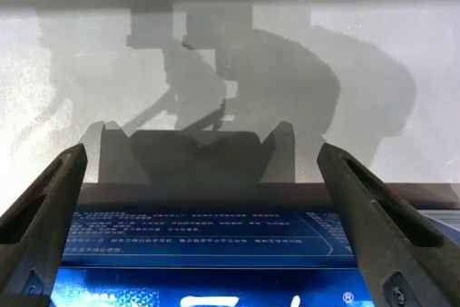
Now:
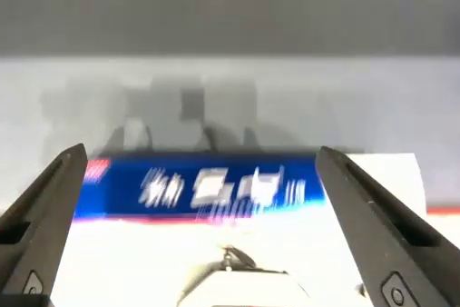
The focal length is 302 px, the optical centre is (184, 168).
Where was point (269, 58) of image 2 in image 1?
[324, 12]
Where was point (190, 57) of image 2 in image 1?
[181, 14]
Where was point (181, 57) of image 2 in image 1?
[165, 15]
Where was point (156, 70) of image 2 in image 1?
[123, 40]
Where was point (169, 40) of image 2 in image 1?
out of view
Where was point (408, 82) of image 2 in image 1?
out of view
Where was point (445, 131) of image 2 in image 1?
out of view
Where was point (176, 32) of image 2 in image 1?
out of view
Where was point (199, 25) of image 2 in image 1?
out of view
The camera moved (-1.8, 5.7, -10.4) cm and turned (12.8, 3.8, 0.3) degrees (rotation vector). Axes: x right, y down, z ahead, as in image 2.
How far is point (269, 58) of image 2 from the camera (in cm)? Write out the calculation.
Same point in image 1: (324, 12)
Lens distortion: small
With the camera's turn undone = (324, 12) rotated by (-12.8, -3.8, -0.3) degrees = (290, 92)
Parallax in y = 92 - 58 = 34 px
Pixels from centre = 92 - 168 = -76 px
Depth = (focal length × move down - pixels from centre × move ahead) / parallax = (302 × 5.7 - (-76) × (-10.4)) / 34 = (1721.4 - 790.4) / 34 = 931 / 34 = 27.4 cm
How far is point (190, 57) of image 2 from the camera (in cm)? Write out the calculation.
Same point in image 1: (181, 14)
Lens distortion: small
With the camera's turn undone = (181, 14) rotated by (-12.8, -3.8, -0.3) degrees = (161, 91)
Parallax in y = 91 - 57 = 34 px
Pixels from centre = 91 - 168 = -77 px
Depth = (focal length × move down - pixels from centre × move ahead) / parallax = (302 × 5.7 - (-77) × (-10.4)) / 34 = (1721.4 - 800.8) / 34 = 920.6 / 34 = 27.1 cm
